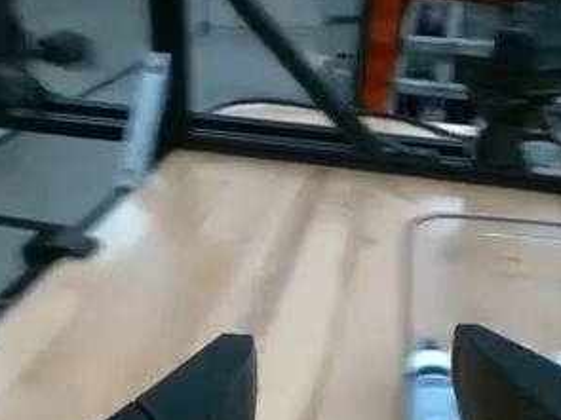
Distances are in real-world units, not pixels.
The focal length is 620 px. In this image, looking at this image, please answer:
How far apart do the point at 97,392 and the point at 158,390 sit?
30.6 cm

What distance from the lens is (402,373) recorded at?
0.378 metres

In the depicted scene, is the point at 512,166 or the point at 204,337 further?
the point at 512,166

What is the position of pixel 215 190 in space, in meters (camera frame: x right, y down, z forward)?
(-0.063, -0.018, 0.606)

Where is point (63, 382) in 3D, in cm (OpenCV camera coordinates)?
(-12.9, 10.3, 36.3)

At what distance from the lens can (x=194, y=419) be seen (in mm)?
69

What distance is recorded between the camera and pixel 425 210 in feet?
1.905

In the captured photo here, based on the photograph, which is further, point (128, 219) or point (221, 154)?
point (221, 154)

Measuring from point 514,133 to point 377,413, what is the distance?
38.4cm

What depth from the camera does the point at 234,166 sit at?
65.9 cm

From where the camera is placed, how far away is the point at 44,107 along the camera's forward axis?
74.8 centimetres

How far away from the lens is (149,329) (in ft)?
1.345

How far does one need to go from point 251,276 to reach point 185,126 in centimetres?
27.0

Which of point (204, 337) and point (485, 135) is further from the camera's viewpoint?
point (485, 135)

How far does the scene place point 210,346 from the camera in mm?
94

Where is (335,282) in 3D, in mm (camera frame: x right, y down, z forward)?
(42, 56, 468)

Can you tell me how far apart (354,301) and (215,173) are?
249 millimetres

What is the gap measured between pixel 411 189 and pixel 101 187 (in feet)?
0.998

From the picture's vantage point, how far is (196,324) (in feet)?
1.370

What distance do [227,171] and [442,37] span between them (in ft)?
5.556

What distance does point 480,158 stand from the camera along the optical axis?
2.117ft

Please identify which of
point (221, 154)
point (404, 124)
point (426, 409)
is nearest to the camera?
point (426, 409)

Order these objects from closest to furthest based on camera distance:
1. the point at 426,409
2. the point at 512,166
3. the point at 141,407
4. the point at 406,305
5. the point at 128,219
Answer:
the point at 141,407
the point at 426,409
the point at 406,305
the point at 128,219
the point at 512,166
